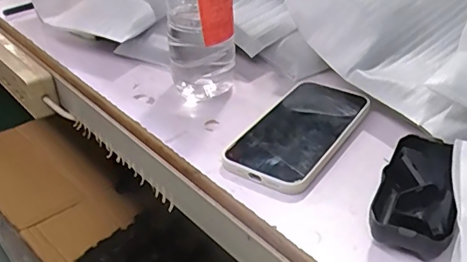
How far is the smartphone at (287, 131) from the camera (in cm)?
43.1
